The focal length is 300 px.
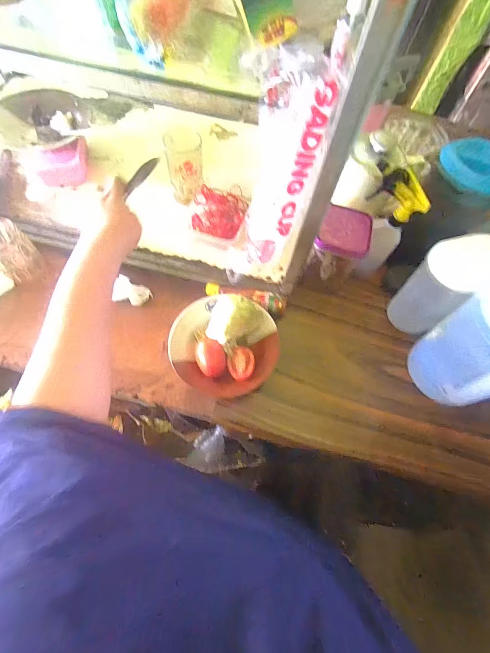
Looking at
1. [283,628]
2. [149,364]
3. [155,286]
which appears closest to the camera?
[283,628]

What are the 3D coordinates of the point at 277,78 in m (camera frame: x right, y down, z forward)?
(0.040, -0.300, 0.359)

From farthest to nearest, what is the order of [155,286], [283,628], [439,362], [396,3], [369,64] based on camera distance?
[155,286] → [439,362] → [369,64] → [396,3] → [283,628]

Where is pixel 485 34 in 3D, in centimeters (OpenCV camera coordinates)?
(92.5, -112.3, 114.1)

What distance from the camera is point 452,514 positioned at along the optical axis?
1.030 m

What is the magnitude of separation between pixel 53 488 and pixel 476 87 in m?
1.884

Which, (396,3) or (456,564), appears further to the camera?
(456,564)

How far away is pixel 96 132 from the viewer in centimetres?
72.1

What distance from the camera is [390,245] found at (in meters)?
0.605

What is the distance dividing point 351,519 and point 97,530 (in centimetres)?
116.2

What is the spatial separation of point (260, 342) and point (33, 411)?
0.358 meters

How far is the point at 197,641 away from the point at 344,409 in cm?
42.9

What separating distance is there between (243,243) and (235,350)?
8.42 inches

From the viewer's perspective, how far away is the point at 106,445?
264 mm

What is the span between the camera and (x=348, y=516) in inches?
42.52

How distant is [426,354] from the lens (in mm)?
514

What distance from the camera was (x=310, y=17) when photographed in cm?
46.3

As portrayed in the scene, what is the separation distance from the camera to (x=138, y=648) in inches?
5.14

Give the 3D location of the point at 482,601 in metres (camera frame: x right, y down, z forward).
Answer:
(0.708, 0.822, 0.887)

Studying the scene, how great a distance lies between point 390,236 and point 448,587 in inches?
43.69

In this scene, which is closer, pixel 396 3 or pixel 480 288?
pixel 396 3

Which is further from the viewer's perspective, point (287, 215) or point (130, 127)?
point (130, 127)

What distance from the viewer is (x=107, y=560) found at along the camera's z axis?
17.3cm
